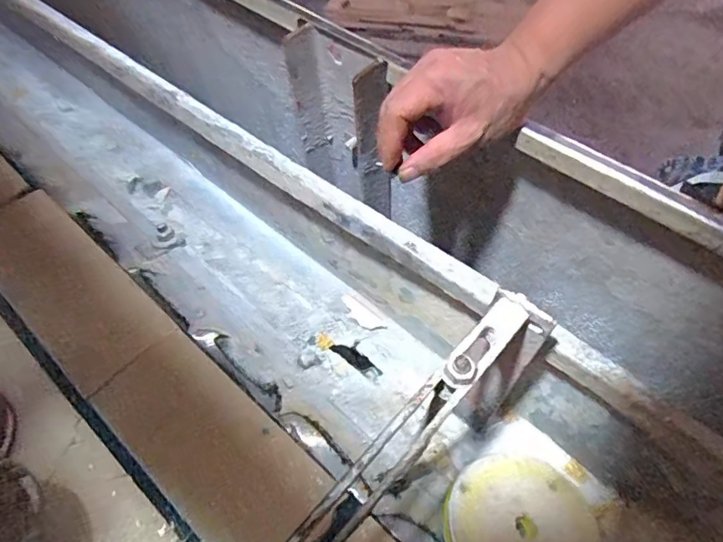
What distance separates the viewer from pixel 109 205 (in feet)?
2.240

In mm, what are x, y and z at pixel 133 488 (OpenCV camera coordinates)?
(-206, 196, 464)

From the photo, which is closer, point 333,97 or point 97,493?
point 97,493

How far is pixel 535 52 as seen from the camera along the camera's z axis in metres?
0.377

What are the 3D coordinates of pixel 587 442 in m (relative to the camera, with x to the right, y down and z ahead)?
(0.206, 0.156, 0.468)

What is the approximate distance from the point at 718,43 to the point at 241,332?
221.1cm

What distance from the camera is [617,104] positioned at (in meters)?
1.818

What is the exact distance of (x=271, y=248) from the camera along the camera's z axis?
64.8 centimetres

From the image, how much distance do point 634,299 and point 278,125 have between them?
489 mm

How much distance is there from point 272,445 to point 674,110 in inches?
80.40

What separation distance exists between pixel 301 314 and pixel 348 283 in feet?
0.216

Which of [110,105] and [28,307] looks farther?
[110,105]

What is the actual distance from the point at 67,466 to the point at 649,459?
51.3 centimetres

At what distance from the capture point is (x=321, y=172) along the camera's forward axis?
0.641 m

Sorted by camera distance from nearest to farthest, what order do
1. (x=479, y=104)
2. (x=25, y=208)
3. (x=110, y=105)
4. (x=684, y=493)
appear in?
(x=479, y=104) < (x=684, y=493) < (x=25, y=208) < (x=110, y=105)

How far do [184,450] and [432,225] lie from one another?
0.364 metres

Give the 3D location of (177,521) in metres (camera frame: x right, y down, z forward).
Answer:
(-0.161, 0.219, 0.451)

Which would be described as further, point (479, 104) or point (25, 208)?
point (25, 208)

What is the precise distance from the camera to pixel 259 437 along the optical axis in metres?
0.493

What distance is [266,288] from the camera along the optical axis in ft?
2.004

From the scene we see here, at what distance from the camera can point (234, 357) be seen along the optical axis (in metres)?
0.549

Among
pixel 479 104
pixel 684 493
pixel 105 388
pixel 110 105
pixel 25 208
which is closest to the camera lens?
pixel 479 104

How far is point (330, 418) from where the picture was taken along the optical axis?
1.684 ft
